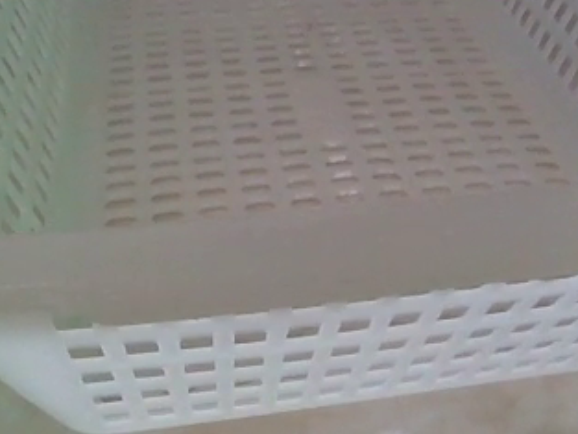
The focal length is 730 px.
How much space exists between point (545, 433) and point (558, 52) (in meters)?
0.17

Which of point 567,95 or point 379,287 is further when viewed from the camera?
point 567,95

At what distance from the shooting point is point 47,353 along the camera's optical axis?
0.424ft

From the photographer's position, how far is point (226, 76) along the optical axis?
1.032ft

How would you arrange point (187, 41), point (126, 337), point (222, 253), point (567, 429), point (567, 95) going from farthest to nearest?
1. point (187, 41)
2. point (567, 95)
3. point (567, 429)
4. point (126, 337)
5. point (222, 253)

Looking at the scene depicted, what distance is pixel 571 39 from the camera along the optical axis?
29.4cm

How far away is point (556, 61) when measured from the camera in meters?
0.30

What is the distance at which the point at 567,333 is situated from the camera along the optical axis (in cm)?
17.0

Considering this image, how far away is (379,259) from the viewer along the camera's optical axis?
10.2cm

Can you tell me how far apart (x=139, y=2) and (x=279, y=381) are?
0.831 feet

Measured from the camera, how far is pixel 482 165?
274 millimetres

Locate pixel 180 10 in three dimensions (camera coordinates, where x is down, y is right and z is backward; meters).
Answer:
(-0.101, -0.053, -0.357)

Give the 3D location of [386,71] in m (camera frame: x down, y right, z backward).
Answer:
(-0.064, 0.043, -0.321)

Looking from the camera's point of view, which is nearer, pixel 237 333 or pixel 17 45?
pixel 237 333

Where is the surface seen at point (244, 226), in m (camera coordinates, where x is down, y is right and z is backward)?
(0.001, -0.006, -0.102)

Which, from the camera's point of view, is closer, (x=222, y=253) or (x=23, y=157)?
(x=222, y=253)

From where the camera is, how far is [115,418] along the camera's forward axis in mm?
171

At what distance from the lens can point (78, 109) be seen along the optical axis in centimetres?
28.4

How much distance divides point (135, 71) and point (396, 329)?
0.21 meters

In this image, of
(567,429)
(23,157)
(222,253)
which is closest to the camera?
(222,253)

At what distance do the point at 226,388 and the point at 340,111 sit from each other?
16.2 centimetres

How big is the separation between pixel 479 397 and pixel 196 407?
84 millimetres

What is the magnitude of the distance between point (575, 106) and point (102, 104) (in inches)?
7.44
